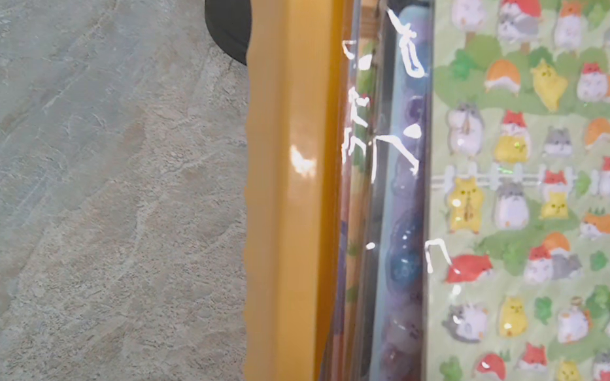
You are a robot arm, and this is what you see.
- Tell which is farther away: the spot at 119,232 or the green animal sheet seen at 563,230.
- The spot at 119,232.
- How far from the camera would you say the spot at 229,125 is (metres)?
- 0.285 m.
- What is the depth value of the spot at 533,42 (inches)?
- 4.6 in.
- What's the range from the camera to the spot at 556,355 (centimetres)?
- 13.1 cm.
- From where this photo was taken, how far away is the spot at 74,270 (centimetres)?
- 22.2 cm.
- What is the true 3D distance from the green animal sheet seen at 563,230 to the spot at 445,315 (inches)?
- 1.7 in.
